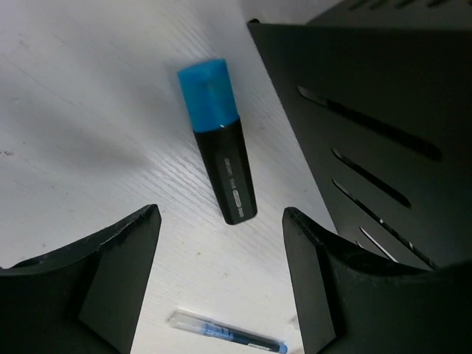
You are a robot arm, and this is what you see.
**In a straight line, how far is the pen from the fingertips (centimeters)? Use a full sentence.**
The straight-line distance between the gripper tips and the pen is 16.6 centimeters.

**What's the distance to the blue-capped highlighter from the camera position (centimeters)? Use a full sentence.**
The blue-capped highlighter lies at roughly 16.7 centimeters from the camera.

